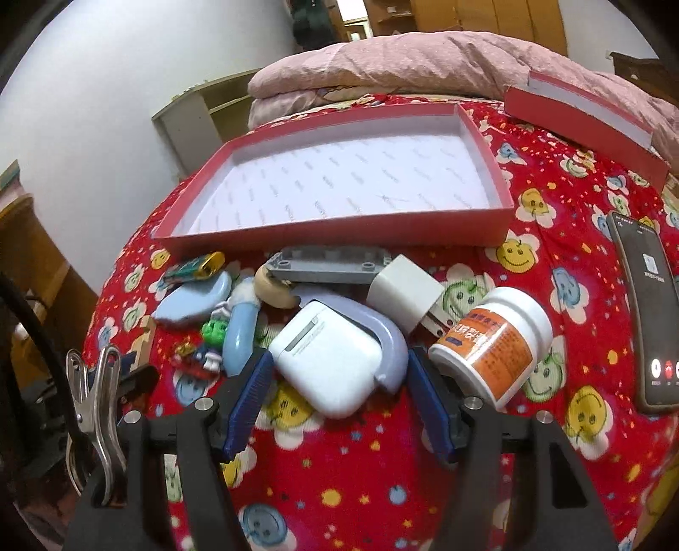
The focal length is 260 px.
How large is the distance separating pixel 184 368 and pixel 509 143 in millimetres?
335

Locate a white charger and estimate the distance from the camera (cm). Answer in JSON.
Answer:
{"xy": [403, 293], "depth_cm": 11.6}

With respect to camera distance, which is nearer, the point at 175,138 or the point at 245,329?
the point at 245,329

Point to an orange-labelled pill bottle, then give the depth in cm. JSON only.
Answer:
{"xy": [492, 343], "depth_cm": 8.1}

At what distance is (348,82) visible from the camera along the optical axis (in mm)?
565

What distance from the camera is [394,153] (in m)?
0.220

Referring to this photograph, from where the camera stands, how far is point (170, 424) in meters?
0.064

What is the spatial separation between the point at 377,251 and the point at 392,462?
0.111 m

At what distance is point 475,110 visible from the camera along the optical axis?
0.319 m

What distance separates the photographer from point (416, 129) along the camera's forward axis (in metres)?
0.231

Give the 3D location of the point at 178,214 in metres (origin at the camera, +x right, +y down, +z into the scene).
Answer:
(-0.164, -0.071, 0.223)

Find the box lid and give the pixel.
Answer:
(586, 123)

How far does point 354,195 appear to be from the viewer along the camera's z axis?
0.641 feet

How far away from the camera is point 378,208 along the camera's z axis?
181mm

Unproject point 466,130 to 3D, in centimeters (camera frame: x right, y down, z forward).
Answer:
(12.0, -14.7, 19.6)

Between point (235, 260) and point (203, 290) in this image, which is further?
point (235, 260)

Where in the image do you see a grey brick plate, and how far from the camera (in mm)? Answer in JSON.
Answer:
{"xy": [331, 265], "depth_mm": 137}

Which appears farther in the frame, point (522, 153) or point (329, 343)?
point (522, 153)

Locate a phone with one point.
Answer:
[645, 314]

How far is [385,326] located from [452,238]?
0.225ft

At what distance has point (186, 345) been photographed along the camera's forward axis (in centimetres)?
14.8

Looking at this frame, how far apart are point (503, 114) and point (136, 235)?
606 millimetres

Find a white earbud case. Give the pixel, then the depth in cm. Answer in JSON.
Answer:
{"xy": [327, 365], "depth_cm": 11.1}
